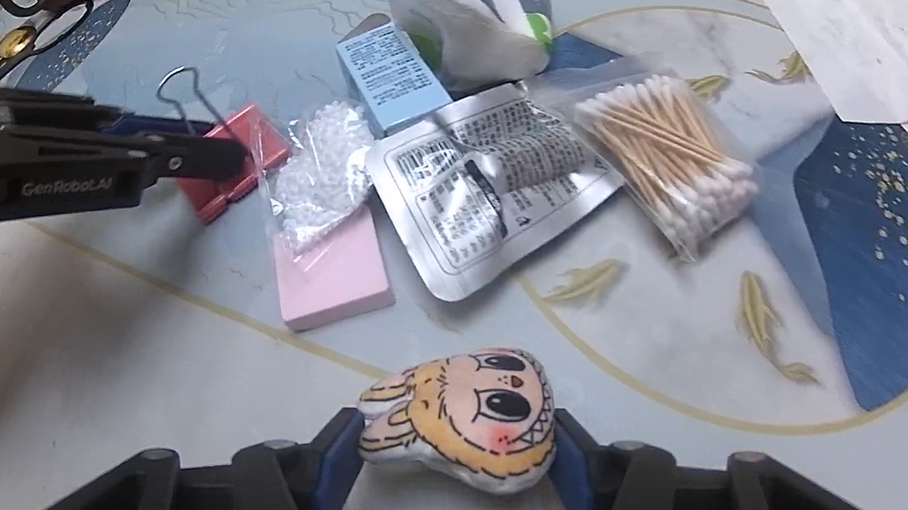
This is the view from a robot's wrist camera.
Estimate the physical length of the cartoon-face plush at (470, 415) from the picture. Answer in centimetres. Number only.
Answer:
4.7
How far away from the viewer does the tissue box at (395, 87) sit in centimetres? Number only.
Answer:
22.5
